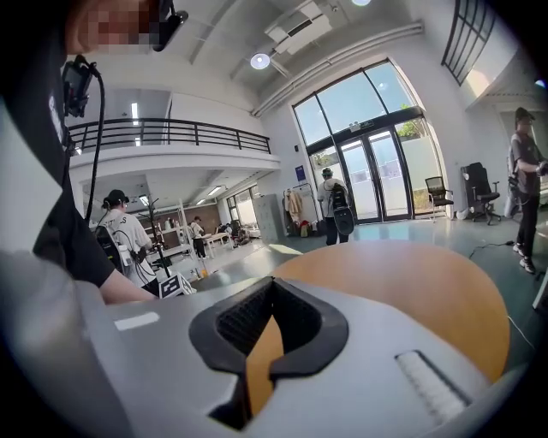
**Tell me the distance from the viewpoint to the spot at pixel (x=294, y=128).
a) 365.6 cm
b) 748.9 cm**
a

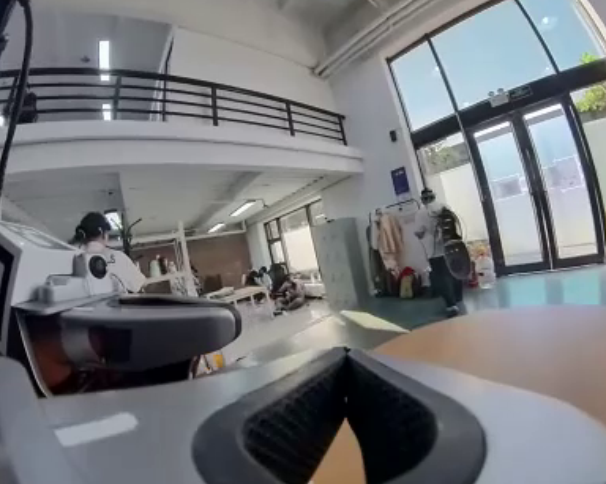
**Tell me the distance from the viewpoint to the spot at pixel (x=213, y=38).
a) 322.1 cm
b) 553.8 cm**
a

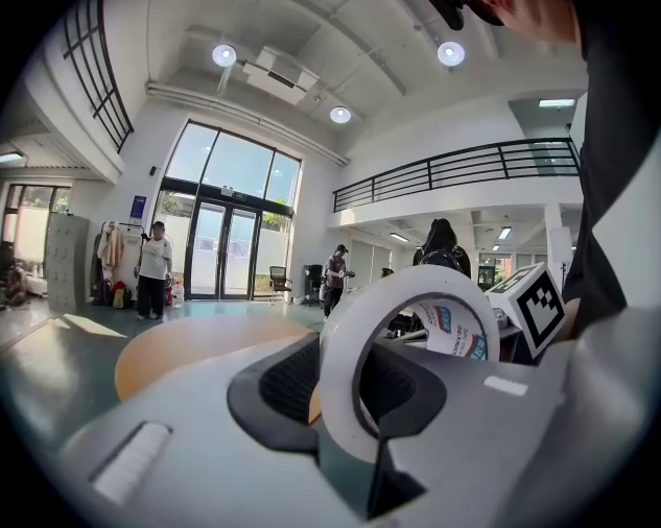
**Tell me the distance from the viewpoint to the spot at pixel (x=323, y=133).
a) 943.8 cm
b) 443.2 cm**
b

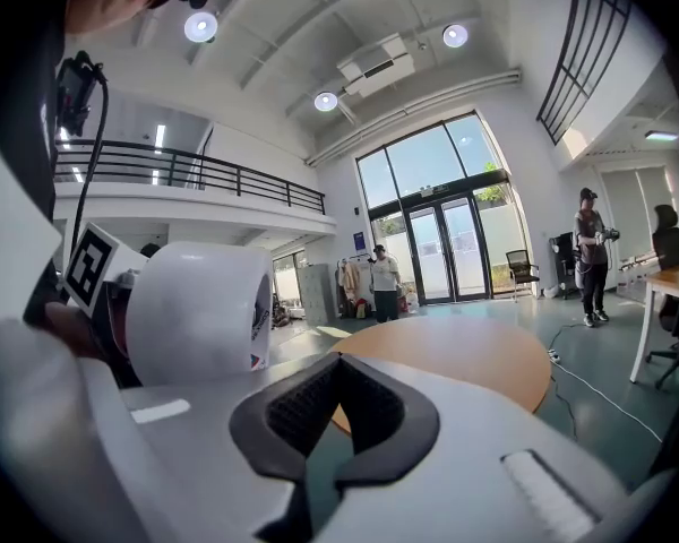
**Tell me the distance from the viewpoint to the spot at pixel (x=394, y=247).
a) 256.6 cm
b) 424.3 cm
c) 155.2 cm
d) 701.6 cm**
b

